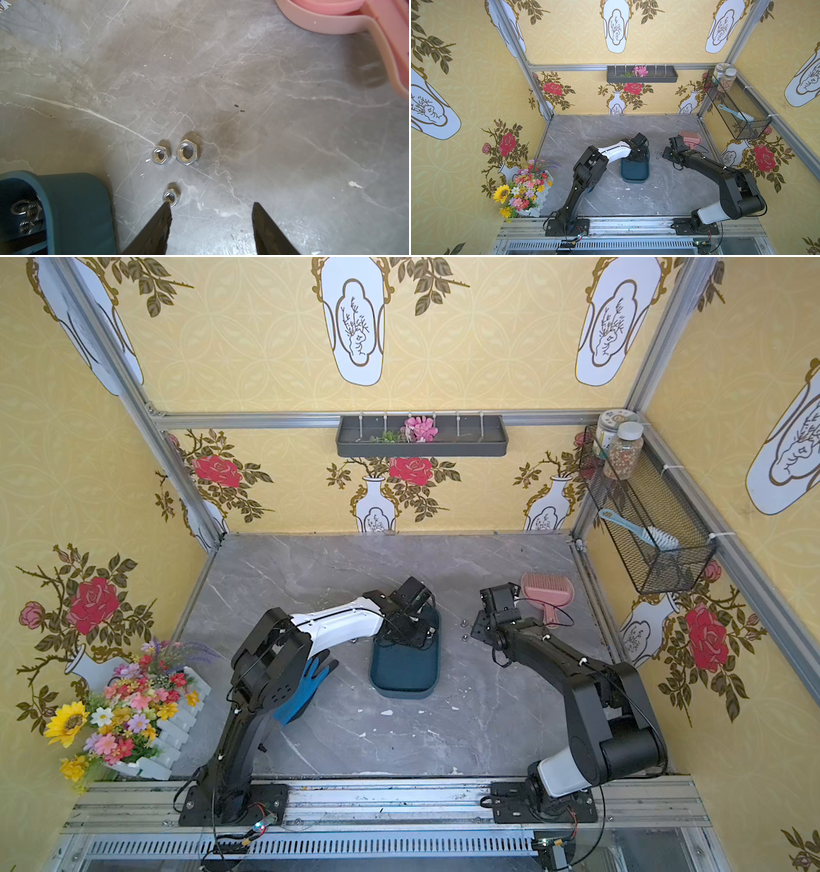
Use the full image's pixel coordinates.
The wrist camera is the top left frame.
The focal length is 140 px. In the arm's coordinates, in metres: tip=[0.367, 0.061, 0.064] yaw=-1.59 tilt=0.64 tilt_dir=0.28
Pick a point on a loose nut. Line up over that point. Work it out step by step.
Loose nut: at (171, 197)
Going straight down, the gripper lands at: (219, 187)
Error right in the picture ~ -0.055 m
Error up in the picture ~ -0.012 m
Picture right, in the arm's axes = (cos(yaw), sin(yaw)) = (cos(-1.59), sin(-1.59)) = (-0.019, -1.000)
Picture up, in the arm's axes = (-sin(yaw), cos(yaw)) = (1.000, -0.019)
Move = error right * picture right + error up * picture up = -0.055 * (-0.019, -1.000) + (-0.012) * (1.000, -0.019) = (-0.011, 0.055) m
Goal = tip + move = (0.367, 0.061) + (-0.011, 0.055) = (0.356, 0.116) m
Length of the move = sqrt((-0.011)**2 + 0.055**2) = 0.056 m
Lined up before the move (within 0.02 m)? 0.056 >= 0.02, so no
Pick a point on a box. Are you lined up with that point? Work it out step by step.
Box: at (77, 198)
Going straight down, the gripper lands at: (219, 187)
Error right in the picture ~ -0.136 m
Error up in the picture ~ -0.009 m
Picture right, in the arm's axes = (cos(yaw), sin(yaw)) = (cos(-1.59), sin(-1.59)) = (-0.019, -1.000)
Picture up, in the arm's axes = (-sin(yaw), cos(yaw)) = (1.000, -0.019)
Move = error right * picture right + error up * picture up = -0.136 * (-0.019, -1.000) + (-0.009) * (1.000, -0.019) = (-0.006, 0.136) m
Goal = tip + move = (0.367, 0.061) + (-0.006, 0.136) = (0.361, 0.197) m
Length of the move = sqrt((-0.006)**2 + 0.136**2) = 0.136 m
Lined up (within 0.02 m)? 0.136 >= 0.02, so no
